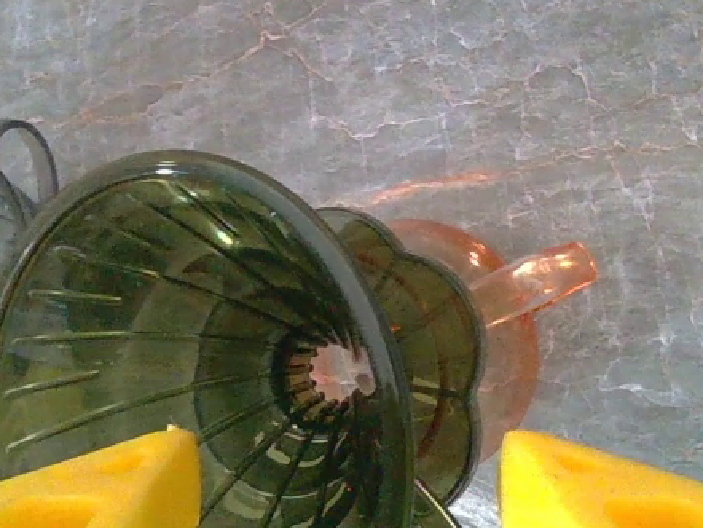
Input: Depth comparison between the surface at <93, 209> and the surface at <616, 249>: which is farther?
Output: The surface at <616, 249> is deeper.
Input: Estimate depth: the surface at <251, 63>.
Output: 12.1 inches, roughly.
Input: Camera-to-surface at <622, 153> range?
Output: Around 9.3 inches.
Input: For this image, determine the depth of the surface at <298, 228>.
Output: Looks like 4.2 inches.
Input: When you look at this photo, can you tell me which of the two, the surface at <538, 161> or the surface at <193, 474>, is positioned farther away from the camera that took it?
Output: The surface at <538, 161> is more distant.
